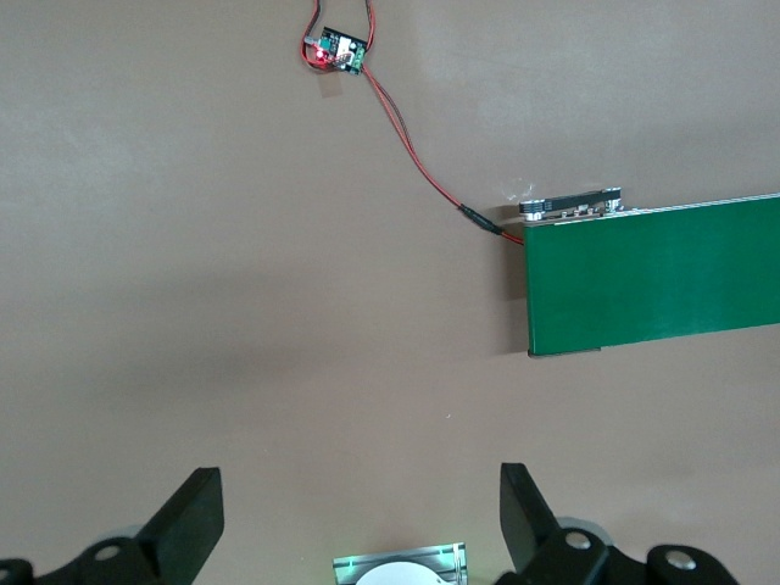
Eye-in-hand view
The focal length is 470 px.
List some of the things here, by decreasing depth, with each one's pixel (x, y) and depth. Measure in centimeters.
- small circuit board: [595, 202], 52.6 cm
- green rectangular panel: [625, 277], 52.1 cm
- small circuit board: [345, 53], 50.5 cm

